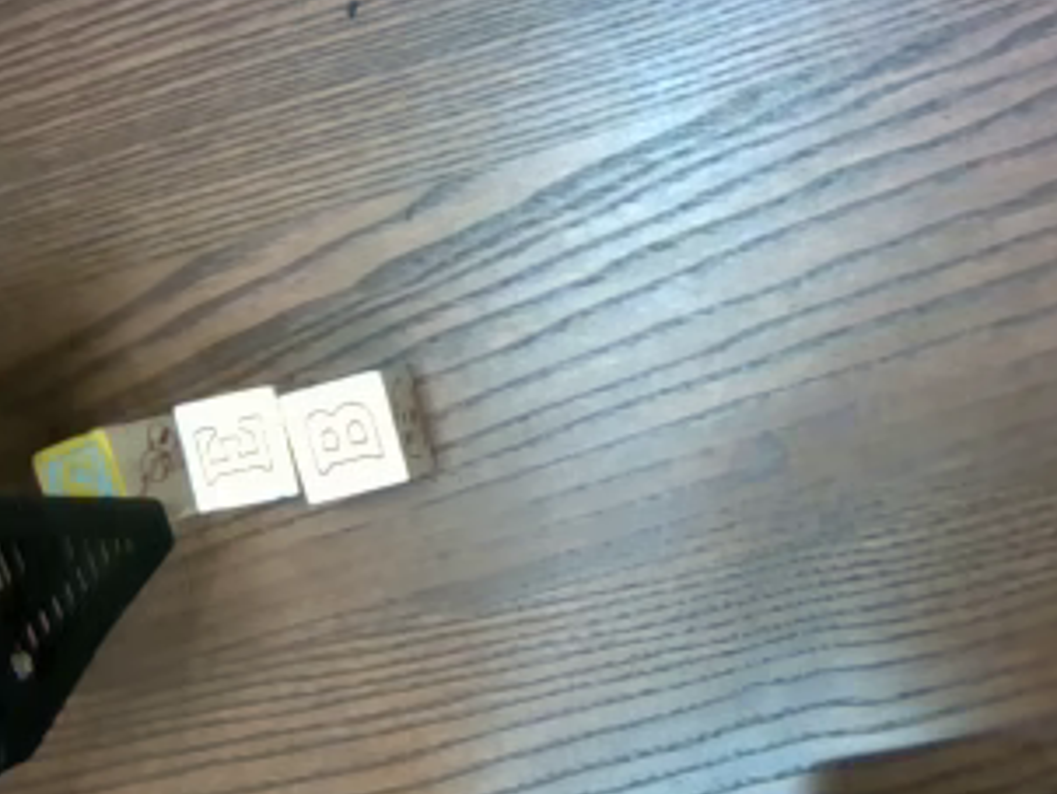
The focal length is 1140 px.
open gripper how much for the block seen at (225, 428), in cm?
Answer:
3
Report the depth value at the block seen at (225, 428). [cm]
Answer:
31
